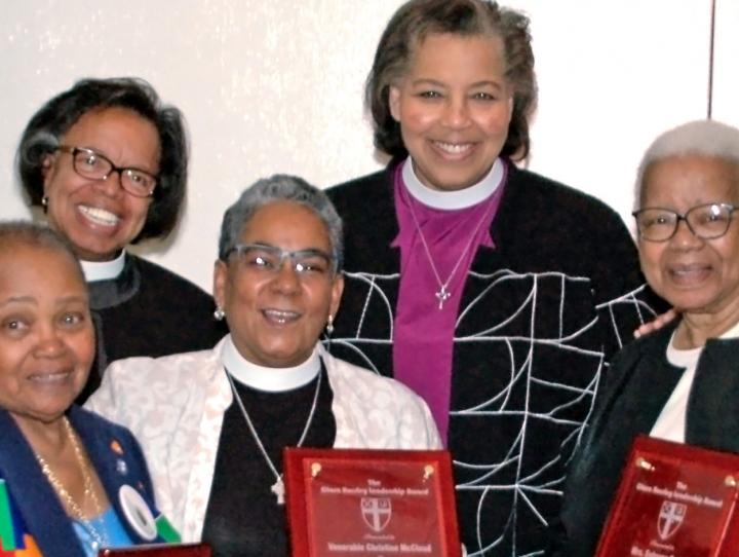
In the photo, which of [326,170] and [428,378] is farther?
[326,170]

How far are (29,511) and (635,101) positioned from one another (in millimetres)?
2225

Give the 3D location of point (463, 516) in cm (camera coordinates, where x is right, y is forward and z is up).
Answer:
(20, 306, -50)

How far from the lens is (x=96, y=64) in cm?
396

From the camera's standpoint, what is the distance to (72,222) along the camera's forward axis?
10.1 ft

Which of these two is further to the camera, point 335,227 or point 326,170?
point 326,170

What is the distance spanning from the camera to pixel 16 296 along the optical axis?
2.29 m

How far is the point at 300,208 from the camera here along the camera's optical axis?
281 cm

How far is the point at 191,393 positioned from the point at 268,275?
0.26m

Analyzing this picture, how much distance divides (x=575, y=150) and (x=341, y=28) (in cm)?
71

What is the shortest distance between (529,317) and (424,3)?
27.7 inches

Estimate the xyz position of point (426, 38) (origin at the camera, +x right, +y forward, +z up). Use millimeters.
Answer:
(120, 3070, 505)

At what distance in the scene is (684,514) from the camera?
7.56 ft

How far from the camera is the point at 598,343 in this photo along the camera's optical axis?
10.2ft

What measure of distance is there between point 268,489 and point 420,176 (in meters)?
0.85

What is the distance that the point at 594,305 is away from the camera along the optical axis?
3.11 meters

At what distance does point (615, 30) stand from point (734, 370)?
1.59 m

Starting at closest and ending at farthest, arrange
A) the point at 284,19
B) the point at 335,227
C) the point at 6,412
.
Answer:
the point at 6,412 → the point at 335,227 → the point at 284,19

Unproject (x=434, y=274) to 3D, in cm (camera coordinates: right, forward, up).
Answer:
(14, 311, 1)

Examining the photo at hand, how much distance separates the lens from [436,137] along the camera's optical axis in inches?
121

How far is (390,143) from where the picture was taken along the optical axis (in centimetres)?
329

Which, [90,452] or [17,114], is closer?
[90,452]

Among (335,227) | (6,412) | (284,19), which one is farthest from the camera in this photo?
(284,19)
